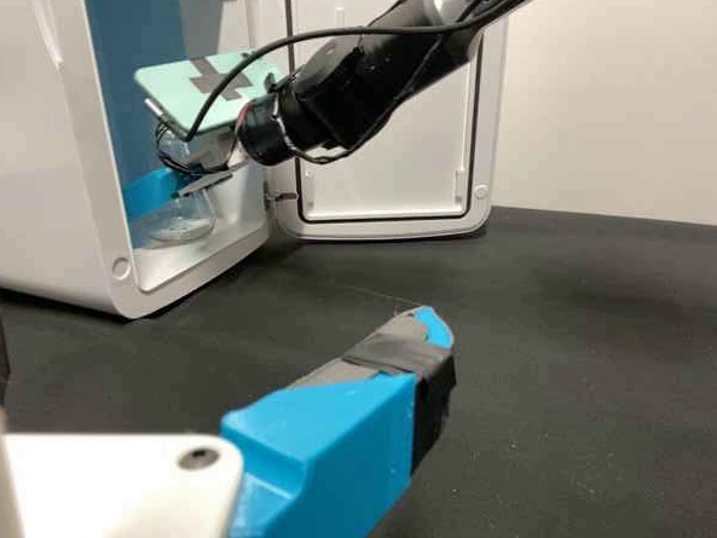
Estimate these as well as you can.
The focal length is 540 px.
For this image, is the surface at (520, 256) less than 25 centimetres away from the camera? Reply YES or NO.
NO
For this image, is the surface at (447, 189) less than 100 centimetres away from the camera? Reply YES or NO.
YES
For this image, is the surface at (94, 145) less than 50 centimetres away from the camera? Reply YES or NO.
YES
